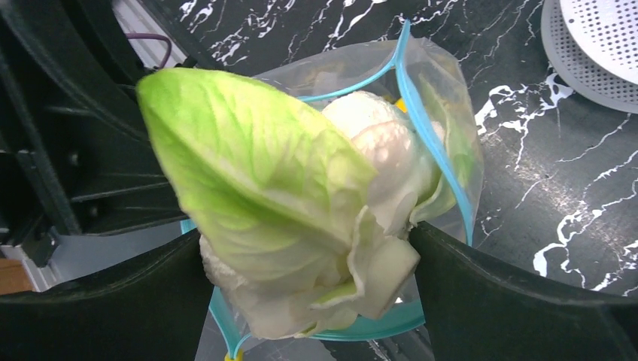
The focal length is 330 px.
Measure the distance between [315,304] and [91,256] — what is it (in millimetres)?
663

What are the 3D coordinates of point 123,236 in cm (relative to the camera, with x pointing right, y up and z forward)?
(-34.6, -9.3, 57.2)

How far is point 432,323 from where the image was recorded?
119mm

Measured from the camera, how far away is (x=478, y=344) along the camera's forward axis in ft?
0.280

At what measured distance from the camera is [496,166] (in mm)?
344

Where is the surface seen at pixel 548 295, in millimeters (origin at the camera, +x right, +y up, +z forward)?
(46, -23, 66)

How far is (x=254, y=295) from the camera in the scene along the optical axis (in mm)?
106

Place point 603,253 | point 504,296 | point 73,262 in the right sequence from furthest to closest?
1. point 73,262
2. point 603,253
3. point 504,296

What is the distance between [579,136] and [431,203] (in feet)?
0.922

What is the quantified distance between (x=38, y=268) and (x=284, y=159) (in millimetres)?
821

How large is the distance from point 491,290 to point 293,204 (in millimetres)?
54

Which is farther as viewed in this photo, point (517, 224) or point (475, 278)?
point (517, 224)

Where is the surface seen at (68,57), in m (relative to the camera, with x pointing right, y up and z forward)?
(-0.079, 0.040, 0.101)

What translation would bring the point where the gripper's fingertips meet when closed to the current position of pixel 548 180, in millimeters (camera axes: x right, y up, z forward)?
(232, 22, 176)

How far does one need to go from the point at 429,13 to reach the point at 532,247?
0.918 feet

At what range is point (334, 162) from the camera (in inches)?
3.75

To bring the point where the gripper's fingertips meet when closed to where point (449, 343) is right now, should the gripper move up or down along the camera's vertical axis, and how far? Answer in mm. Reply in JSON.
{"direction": "down", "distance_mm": 32}

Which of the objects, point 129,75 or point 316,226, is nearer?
point 316,226

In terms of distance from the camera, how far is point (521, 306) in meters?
0.067

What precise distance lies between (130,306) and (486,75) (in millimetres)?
383

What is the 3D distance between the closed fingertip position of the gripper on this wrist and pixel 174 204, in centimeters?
6.8

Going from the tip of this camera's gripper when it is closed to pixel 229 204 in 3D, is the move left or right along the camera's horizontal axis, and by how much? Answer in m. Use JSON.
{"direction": "left", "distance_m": 0.023}

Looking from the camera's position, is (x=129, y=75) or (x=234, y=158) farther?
(x=129, y=75)

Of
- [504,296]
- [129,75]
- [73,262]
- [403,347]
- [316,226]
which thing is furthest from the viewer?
[73,262]

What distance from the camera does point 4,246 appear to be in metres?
0.119

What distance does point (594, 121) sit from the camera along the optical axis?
1.022ft

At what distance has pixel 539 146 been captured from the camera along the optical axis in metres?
0.329
